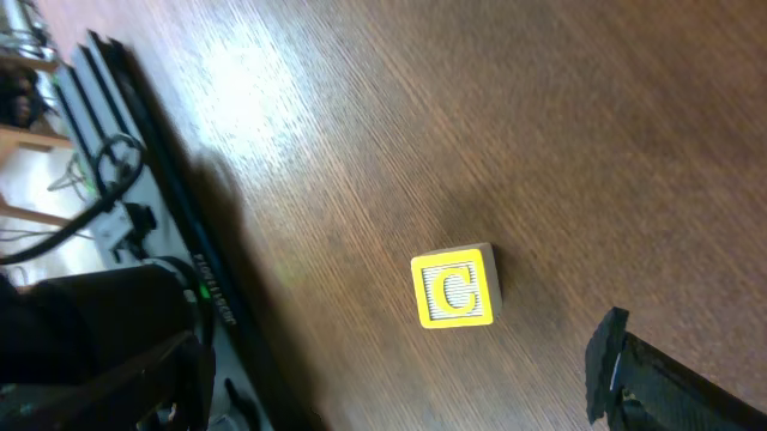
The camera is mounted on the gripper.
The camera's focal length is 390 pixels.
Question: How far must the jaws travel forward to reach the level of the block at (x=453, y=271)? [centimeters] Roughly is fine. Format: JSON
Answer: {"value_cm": 6}

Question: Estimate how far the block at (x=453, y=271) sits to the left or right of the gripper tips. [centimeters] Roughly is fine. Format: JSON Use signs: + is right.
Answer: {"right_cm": 3}

